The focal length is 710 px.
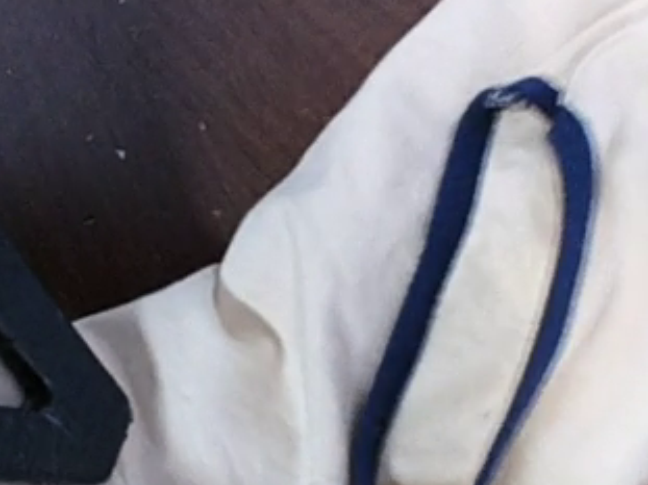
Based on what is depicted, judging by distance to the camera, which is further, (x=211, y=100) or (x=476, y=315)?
(x=211, y=100)

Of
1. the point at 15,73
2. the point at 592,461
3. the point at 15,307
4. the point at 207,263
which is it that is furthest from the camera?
the point at 15,73

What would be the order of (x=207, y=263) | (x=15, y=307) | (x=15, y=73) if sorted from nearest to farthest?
1. (x=15, y=307)
2. (x=207, y=263)
3. (x=15, y=73)

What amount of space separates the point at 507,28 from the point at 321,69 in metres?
0.041

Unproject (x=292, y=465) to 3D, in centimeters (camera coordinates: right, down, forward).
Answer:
(-0.5, 3.9, 12.0)

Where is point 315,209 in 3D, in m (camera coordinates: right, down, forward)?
(-0.002, -0.006, 0.134)

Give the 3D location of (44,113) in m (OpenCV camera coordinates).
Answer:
(-0.067, -0.032, 0.159)

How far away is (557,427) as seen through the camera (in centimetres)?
11.9

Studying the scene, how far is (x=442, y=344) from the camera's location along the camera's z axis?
0.127 meters

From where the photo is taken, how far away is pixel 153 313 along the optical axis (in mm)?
133

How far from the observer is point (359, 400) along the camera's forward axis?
4.89 inches

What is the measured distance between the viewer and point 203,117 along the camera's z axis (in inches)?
5.99

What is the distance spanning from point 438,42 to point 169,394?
88 millimetres

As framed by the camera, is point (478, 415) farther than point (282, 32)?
No

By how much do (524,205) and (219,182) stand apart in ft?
0.204

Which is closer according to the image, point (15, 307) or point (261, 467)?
point (15, 307)

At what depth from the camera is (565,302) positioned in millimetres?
124

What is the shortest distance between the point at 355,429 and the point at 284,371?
17mm

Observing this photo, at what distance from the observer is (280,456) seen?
121 millimetres

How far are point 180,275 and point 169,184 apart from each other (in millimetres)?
21

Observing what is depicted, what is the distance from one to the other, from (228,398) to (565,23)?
0.102 meters

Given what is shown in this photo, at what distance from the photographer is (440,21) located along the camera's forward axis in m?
0.143

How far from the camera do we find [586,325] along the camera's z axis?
0.122m
